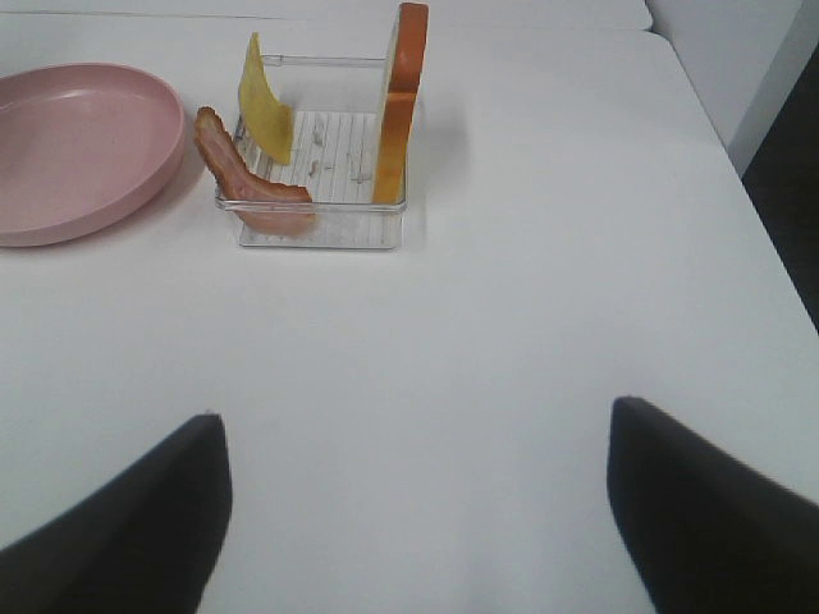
Q: If you were aiming the camera, would you swing it left or right to put the bacon strip dead centre?
(A) left (B) right
A: A
Q: When the gripper slides sideways to push the bacon strip, which side of the gripper leads, right or left, from the camera's view?
(A) left (B) right
A: A
